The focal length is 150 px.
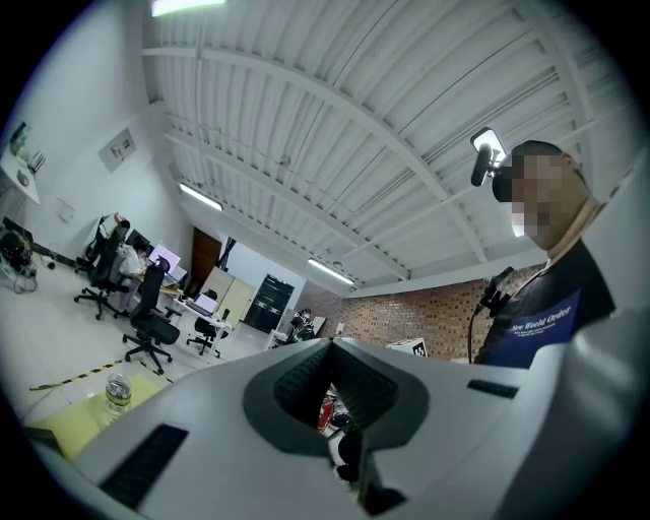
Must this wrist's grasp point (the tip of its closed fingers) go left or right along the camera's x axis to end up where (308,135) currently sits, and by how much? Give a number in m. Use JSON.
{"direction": "left", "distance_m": 0.229}

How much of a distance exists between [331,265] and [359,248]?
5.059 ft

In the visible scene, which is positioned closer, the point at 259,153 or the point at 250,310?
the point at 259,153

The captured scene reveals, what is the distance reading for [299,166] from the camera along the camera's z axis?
5.901 ft

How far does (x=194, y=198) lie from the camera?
10.032ft

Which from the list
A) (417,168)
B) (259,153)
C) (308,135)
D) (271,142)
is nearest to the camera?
(417,168)

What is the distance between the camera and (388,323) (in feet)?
9.151

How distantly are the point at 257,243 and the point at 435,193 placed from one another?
3.744m

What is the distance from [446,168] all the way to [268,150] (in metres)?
2.103

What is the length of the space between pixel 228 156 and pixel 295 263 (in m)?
2.812

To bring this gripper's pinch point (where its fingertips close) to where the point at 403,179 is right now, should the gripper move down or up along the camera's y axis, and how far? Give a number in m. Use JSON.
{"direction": "up", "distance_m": 0.983}

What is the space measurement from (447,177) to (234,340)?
5.462 meters

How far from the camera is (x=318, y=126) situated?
1.291 m

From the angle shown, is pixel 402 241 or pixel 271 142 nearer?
pixel 271 142

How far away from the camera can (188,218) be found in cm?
391.5

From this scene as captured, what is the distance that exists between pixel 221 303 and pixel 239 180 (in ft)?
14.122

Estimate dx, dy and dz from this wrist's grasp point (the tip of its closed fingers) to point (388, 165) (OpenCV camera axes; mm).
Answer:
(634, -1098, 1318)

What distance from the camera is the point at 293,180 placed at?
2039 millimetres

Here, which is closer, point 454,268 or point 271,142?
point 271,142

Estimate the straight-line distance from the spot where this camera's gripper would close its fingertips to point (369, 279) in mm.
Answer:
4054

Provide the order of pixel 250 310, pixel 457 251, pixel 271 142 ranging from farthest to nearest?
1. pixel 250 310
2. pixel 457 251
3. pixel 271 142

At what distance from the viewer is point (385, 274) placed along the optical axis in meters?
3.446

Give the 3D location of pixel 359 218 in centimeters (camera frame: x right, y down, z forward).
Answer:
(46.8, -66.7, 228.2)

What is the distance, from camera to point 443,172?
123.1cm

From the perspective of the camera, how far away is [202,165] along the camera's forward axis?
2.172m

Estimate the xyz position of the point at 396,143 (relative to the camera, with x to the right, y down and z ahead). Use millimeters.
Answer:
(578, -1009, 1054)

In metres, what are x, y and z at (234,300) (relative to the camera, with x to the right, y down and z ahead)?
(-3.355, 1.345, 4.916)
